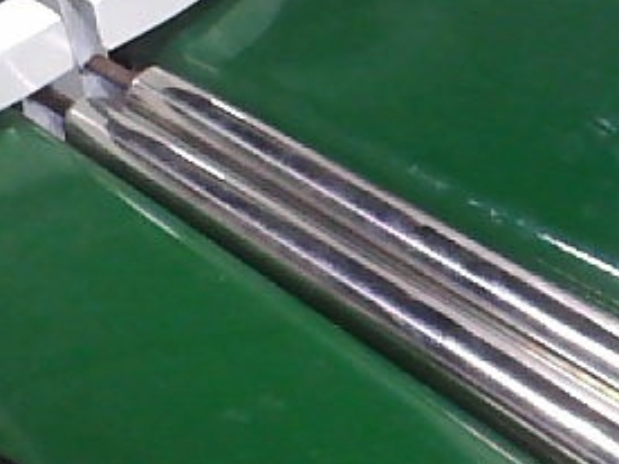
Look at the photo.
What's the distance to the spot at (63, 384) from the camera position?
44.7 cm
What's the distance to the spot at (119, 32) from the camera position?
61.8 cm
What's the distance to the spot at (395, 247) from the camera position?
49.1 cm
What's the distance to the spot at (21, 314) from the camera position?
48.0 cm
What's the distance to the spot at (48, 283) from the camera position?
49.3 cm
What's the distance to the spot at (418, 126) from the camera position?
55.7 cm
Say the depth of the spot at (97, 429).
42.8 cm
